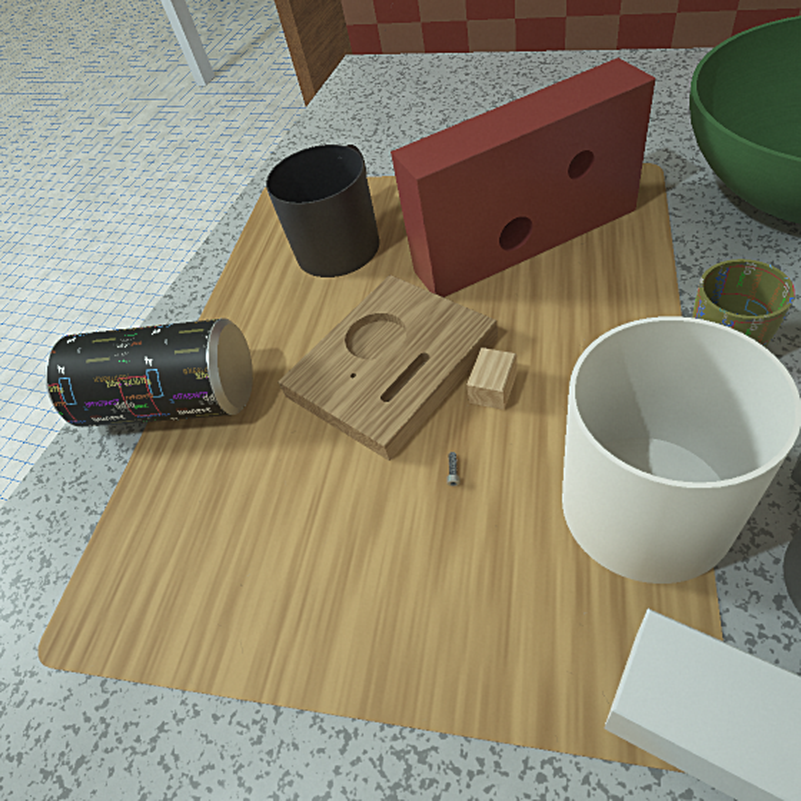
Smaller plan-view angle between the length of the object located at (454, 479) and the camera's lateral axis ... 88°
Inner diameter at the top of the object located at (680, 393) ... 88 mm
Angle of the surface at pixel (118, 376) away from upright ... 48°
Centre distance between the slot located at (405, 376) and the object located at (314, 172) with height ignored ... 178 mm
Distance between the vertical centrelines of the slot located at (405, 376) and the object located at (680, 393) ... 165 mm
